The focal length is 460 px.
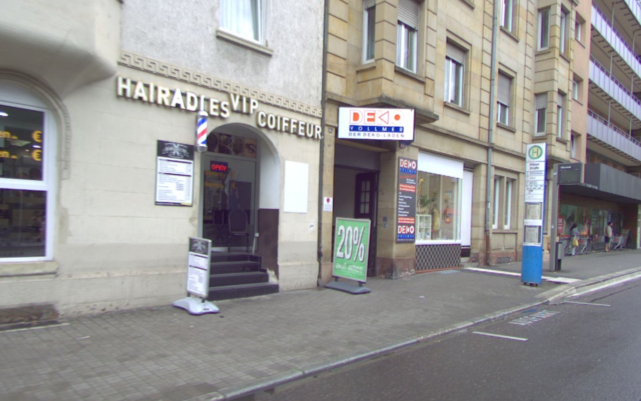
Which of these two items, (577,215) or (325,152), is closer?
(325,152)

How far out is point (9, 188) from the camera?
5.79 meters

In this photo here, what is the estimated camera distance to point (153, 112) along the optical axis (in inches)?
280

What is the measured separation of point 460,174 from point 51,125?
12085 millimetres

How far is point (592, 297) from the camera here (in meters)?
11.0

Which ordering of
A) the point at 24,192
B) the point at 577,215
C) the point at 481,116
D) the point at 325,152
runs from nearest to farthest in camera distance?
the point at 24,192 < the point at 325,152 < the point at 481,116 < the point at 577,215

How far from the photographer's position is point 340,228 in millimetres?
10328

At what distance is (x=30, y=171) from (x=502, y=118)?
53.4 ft

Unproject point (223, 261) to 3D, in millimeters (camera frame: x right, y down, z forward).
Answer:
(-1946, 1171, 9082)

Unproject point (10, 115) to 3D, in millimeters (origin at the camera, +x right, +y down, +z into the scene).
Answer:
(-6567, -1744, 9237)

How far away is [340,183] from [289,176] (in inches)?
172

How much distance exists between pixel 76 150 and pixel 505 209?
15364 millimetres

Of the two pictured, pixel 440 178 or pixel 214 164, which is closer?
pixel 214 164

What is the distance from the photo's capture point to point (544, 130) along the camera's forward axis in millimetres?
19563

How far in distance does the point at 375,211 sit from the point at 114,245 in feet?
24.7

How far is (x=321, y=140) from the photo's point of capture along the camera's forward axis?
1012 cm

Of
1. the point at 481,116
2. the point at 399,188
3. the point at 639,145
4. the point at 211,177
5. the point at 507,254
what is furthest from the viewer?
the point at 639,145

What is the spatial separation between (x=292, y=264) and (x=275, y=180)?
1.69m

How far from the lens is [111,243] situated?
6.61 meters

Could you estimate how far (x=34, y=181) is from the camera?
19.8 feet

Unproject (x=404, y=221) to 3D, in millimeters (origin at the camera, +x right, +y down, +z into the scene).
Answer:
(2189, 557, 12486)

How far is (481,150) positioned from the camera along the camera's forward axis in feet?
52.4
